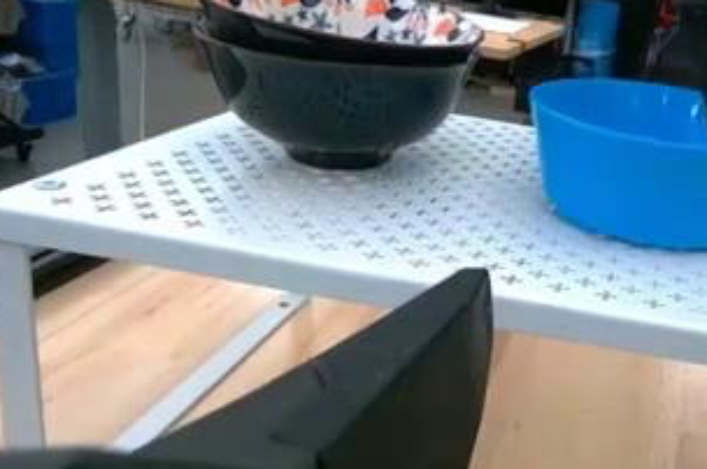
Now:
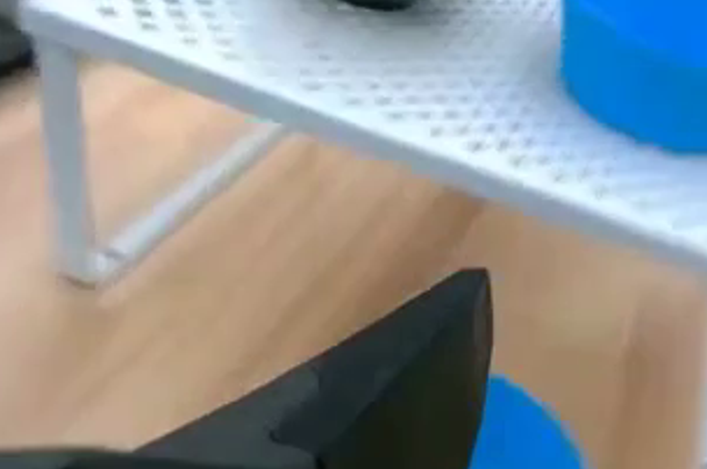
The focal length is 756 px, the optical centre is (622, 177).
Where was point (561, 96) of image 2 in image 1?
[551, 220]
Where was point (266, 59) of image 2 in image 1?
[231, 221]
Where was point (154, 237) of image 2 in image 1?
hidden
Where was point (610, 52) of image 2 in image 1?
[591, 156]
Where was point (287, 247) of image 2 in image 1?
hidden
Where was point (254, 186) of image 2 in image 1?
[240, 392]
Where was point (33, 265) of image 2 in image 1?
out of view
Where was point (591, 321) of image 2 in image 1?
out of view
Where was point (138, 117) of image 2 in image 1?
[114, 342]
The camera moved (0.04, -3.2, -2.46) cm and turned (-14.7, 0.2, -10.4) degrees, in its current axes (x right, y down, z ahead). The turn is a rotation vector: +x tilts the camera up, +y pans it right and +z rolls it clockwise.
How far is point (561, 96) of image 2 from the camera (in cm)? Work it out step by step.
Match in image 1: (551, 220)
Lens distortion: small
Without the rotation = (551, 220) rotated by (14.7, -0.2, 10.4) degrees = (558, 11)
Shift in y = 11 − 96 = -85 px
Pixels from centre = 11 − 177 = -166 px
Depth = (focal length × move down − pixels from centre × move ahead) ÷ shift = (756 × (-3.2) − (-166) × (-2.46)) ÷ (-85) = (-2419.2 − 408.36) ÷ (-85) = -2827.56 ÷ (-85) = 33.3 cm
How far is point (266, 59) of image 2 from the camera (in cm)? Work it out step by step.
Match in image 1: (231, 221)
Lens distortion: small
Without the rotation = (231, 221) rotated by (14.7, -0.2, 10.4) degrees = (232, -49)
Shift in y = -49 − 59 = -108 px
Pixels from centre = -49 − 177 = -226 px
Depth = (focal length × move down − pixels from centre × move ahead) ÷ shift = (756 × (-3.2) − (-226) × (-2.46)) ÷ (-108) = (-2419.2 − 555.96) ÷ (-108) = -2975.16 ÷ (-108) = 27.5 cm
